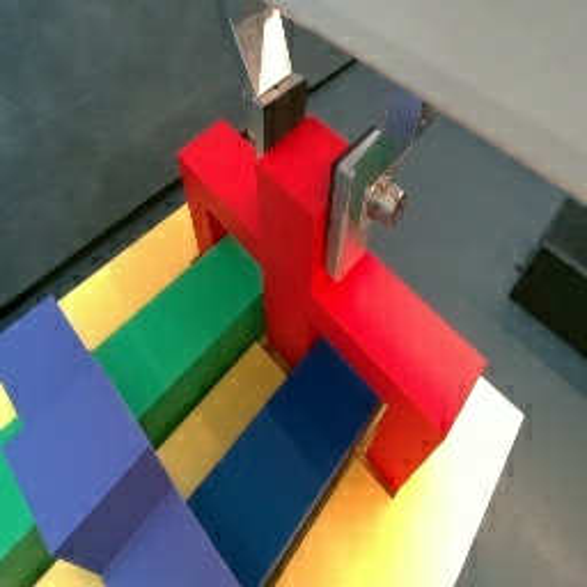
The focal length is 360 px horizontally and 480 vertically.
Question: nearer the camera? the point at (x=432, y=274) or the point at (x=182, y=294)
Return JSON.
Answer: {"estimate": "point at (x=182, y=294)"}

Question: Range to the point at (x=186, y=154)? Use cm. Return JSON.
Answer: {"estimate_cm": 17.8}

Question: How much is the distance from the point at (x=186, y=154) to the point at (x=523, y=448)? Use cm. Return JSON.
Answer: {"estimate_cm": 25.9}

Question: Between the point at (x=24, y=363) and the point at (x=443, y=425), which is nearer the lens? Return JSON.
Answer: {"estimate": "point at (x=443, y=425)"}

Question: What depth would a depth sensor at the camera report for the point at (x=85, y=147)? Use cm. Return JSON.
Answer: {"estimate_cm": 29.1}

